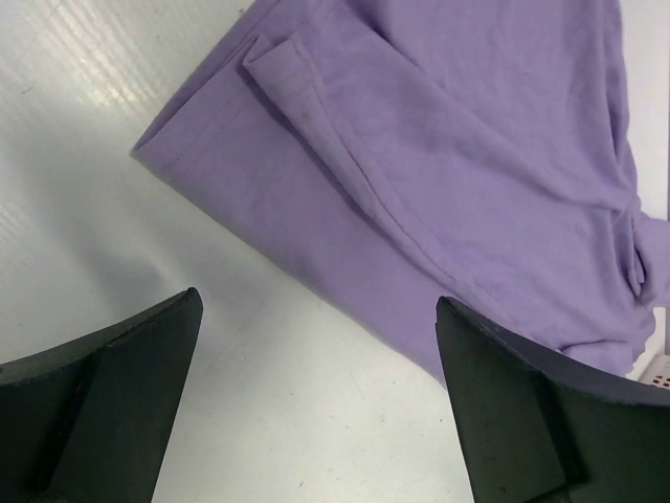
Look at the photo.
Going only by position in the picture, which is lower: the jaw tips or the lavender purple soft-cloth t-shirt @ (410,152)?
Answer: The jaw tips.
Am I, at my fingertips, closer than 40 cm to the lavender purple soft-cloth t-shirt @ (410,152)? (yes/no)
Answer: Yes.
